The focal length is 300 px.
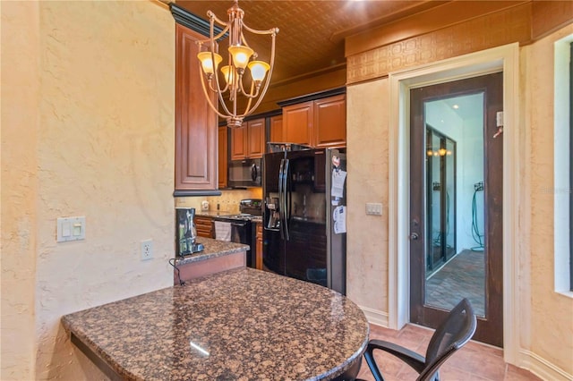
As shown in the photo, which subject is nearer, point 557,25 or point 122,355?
point 122,355

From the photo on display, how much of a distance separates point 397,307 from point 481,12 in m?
2.63

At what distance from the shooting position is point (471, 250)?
8.84ft

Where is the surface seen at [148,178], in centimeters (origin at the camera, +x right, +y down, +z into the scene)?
(-78, -7, 167)

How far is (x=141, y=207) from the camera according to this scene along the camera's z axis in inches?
64.5

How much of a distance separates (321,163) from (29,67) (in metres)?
2.24

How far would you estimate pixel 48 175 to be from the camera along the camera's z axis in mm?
1321

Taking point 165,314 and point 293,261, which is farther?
point 293,261

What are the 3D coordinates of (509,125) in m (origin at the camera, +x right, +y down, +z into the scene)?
(1.71, -0.50, 2.27)

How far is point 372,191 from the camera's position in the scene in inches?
116

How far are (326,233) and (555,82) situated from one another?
210 cm

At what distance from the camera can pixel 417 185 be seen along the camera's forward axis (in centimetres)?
288

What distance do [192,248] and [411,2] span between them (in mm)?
2654

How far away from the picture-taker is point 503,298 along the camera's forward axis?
233 centimetres

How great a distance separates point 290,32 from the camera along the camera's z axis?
9.84 feet

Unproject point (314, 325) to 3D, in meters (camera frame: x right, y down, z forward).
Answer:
(0.11, 0.55, 1.20)

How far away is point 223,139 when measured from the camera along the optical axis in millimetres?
5102

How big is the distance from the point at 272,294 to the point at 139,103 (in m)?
1.27

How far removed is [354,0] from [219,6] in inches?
45.6

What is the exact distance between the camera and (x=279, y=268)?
11.1ft

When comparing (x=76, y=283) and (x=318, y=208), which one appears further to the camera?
(x=318, y=208)

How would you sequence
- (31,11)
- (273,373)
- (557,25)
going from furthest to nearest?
(557,25)
(31,11)
(273,373)

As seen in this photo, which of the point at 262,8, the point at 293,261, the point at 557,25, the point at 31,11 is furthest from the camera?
the point at 293,261
